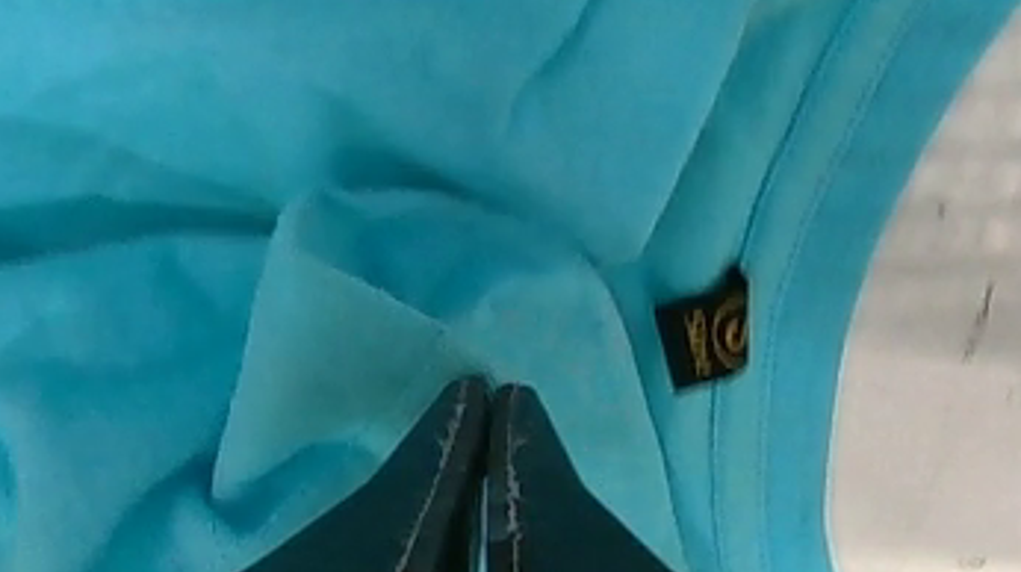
- I need the 3D location of the small dark size label in the camera's coordinate frame (x right, y down, z forward). What is it in inches?
= [1.1, 0.3, 7.6]
